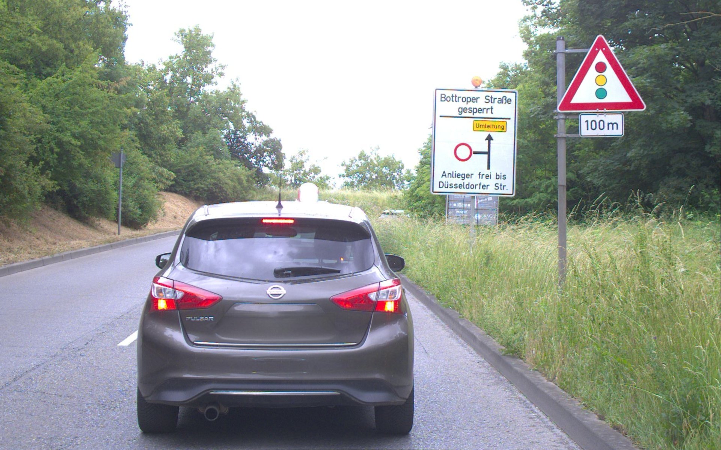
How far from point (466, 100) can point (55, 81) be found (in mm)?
14998

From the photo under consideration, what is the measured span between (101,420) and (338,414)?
1847mm

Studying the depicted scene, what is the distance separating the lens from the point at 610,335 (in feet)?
30.9

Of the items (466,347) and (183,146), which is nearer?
(466,347)

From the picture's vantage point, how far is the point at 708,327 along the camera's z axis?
24.3 feet

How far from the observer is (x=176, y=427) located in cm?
817

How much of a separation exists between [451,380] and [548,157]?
85.2ft

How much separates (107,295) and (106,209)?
25.9 meters

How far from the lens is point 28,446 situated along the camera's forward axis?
26.3 ft

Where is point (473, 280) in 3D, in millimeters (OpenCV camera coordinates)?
(1510, 781, 16847)

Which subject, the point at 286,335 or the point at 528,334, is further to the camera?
the point at 528,334

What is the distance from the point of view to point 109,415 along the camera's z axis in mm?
9168

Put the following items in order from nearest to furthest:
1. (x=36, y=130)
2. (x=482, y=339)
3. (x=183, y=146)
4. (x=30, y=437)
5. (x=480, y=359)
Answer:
(x=30, y=437) < (x=480, y=359) < (x=482, y=339) < (x=36, y=130) < (x=183, y=146)

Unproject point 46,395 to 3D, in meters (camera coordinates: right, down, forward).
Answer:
(-2.42, 1.35, 9.99)

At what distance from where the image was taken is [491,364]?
41.0 feet

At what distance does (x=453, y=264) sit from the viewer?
20186 millimetres

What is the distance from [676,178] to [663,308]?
3001cm

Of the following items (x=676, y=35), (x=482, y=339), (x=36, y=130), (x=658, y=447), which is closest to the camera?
(x=658, y=447)

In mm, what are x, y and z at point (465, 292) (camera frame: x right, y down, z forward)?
(1385, 922, 16589)

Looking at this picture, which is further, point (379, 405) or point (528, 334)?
point (528, 334)

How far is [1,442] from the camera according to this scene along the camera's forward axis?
8.12 m

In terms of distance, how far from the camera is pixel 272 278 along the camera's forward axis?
786 centimetres

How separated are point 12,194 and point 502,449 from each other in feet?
84.5
